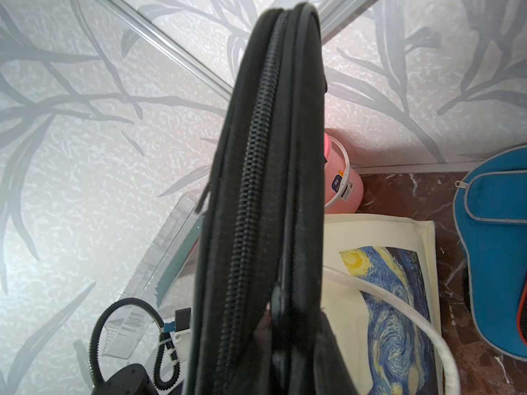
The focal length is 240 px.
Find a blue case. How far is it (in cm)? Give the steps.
Pixel: (505, 195)
Edges: (484, 339), (521, 146)
Size in the image = sqrt((521 - 484)^2 + (339 - 146)^2) = 197 px
Physical size ≈ 27.7 cm
Depth = focal length * physical size / size in the image = 240 * 27.7 / 197 = 33.7 cm
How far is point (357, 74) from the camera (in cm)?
44.0
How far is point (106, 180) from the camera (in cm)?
58.5
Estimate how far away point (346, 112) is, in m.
0.554
